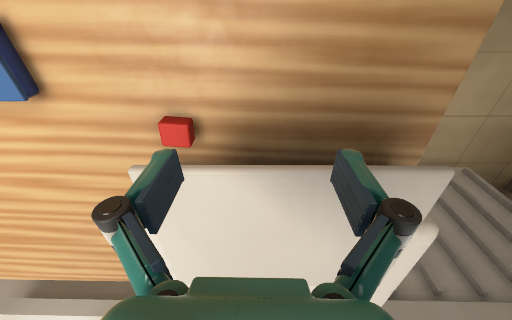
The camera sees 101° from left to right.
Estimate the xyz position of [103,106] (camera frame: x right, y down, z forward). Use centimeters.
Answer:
(-22.8, -8.0, 32.1)

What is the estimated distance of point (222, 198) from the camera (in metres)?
0.214

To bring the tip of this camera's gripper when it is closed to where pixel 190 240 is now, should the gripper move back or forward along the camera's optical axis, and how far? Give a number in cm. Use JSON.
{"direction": "forward", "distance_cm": 12.0}

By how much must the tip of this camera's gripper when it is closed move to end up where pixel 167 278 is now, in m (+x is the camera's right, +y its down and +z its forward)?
(-0.031, 0.039, -0.061)

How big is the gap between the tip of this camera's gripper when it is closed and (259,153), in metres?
0.228

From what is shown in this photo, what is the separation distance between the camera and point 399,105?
1.019 ft

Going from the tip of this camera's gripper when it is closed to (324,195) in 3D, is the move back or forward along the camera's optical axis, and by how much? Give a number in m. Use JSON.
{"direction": "forward", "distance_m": 0.072}

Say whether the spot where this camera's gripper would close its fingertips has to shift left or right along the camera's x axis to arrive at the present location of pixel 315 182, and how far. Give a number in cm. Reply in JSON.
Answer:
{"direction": "right", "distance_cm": 5.5}

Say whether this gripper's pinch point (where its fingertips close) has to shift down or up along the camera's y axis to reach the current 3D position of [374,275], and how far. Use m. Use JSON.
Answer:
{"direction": "down", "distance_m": 0.037}

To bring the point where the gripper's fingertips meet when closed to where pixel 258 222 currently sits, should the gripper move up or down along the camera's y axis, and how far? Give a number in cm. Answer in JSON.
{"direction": "down", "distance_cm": 6.6}

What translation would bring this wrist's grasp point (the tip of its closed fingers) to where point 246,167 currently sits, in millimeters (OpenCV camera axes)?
(-9, 4, 60)

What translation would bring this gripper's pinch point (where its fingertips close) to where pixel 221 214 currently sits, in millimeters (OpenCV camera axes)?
(-37, 55, 91)

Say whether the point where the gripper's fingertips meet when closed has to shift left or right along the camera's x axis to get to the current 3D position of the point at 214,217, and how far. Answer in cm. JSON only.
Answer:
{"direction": "left", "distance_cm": 4.5}

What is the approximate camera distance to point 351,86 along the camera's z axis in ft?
0.972

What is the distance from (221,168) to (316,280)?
23.0 cm

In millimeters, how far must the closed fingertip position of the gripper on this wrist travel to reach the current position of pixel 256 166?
61

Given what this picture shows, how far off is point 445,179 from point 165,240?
29.8 centimetres

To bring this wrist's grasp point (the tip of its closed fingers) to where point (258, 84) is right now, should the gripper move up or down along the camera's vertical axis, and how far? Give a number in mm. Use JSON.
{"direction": "up", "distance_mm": 108}

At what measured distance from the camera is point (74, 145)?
0.362 metres

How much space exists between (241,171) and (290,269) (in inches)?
7.01
